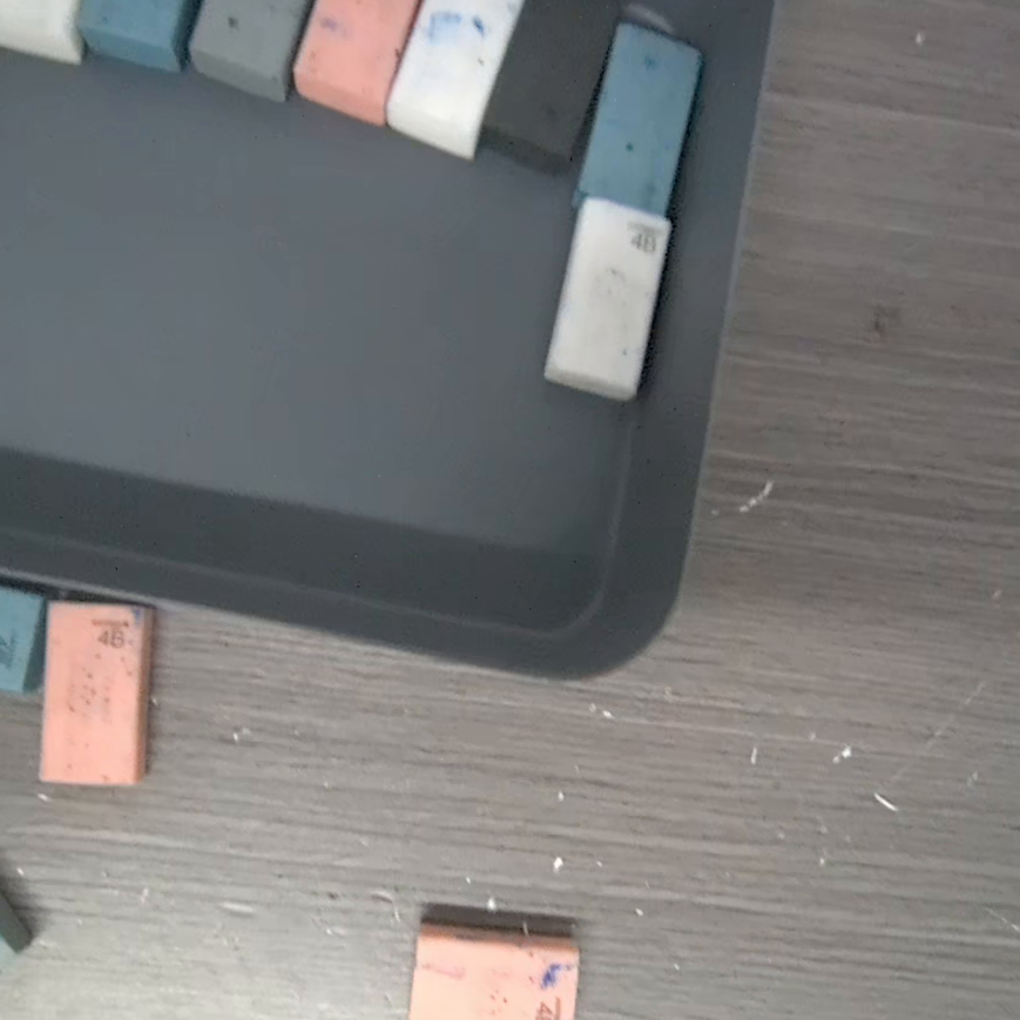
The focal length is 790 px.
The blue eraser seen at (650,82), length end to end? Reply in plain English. It comes to about 44 mm.
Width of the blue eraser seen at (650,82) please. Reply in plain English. I'd say 25 mm.
